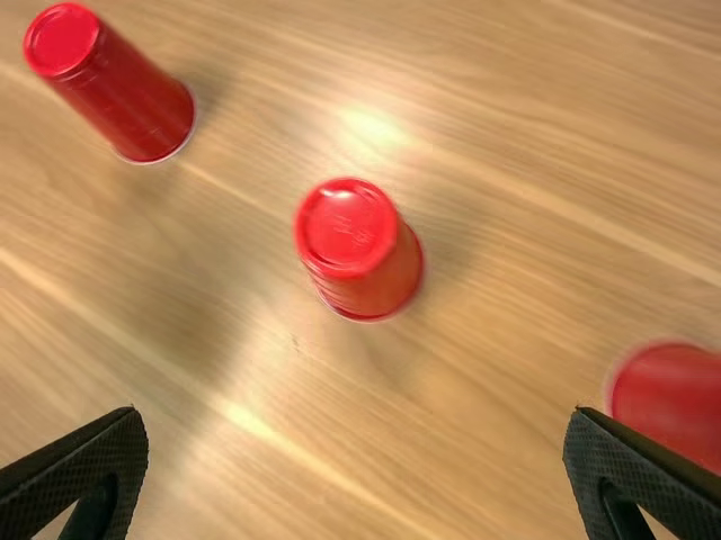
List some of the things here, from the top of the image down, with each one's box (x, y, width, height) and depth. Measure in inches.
1. red plastic cup: [24, 3, 171, 160]; 14.7 in
2. red plastic cup: [295, 178, 129, 144]; 10.0 in
3. red plastic cup: [606, 343, 115, 132]; 10.4 in

